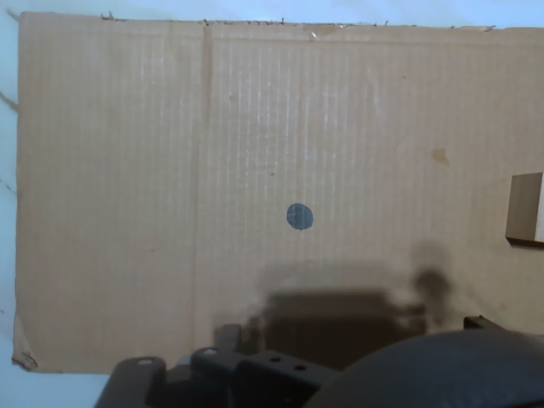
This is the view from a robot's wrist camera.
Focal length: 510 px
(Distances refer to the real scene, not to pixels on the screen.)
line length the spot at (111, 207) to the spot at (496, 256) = 32 cm
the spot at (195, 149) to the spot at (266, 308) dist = 14 cm
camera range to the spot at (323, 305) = 42 cm
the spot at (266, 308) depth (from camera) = 42 cm
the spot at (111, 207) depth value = 42 cm
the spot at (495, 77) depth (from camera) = 42 cm
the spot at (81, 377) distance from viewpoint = 42 cm
